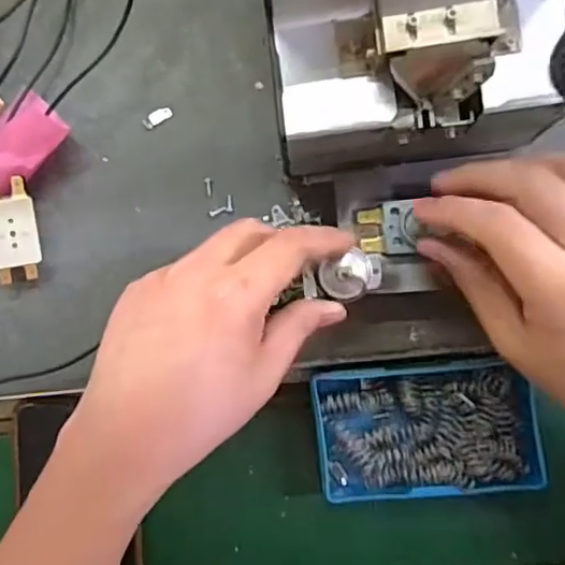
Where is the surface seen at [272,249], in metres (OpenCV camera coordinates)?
(-0.006, -0.014, 0.280)

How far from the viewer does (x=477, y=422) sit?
367 millimetres

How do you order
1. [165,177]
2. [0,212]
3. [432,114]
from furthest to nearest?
1. [165,177]
2. [0,212]
3. [432,114]

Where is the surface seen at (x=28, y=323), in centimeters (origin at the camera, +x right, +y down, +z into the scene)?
(-15.1, 2.5, 36.5)

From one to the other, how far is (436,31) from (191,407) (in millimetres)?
178

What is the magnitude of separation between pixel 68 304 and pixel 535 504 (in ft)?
0.937

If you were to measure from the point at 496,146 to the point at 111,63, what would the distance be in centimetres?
21.7

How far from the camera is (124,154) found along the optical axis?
1.219 ft

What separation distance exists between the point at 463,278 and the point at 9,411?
275mm

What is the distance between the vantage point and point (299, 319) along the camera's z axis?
0.304m

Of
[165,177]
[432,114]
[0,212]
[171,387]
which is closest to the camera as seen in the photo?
[171,387]

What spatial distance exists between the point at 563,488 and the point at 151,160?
0.295m

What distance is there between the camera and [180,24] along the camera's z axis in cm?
36.5

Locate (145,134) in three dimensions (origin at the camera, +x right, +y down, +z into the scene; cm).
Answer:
(-8.2, -8.8, 37.2)

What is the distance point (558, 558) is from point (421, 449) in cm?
9.5

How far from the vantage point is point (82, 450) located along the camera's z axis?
0.863 ft

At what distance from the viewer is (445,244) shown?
30.8cm

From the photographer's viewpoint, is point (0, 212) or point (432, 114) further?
point (0, 212)

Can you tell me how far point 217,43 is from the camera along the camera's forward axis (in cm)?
36.6

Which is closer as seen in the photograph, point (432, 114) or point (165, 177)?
point (432, 114)

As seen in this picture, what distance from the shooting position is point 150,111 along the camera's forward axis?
0.373 metres

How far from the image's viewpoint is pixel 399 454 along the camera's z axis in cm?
37.1
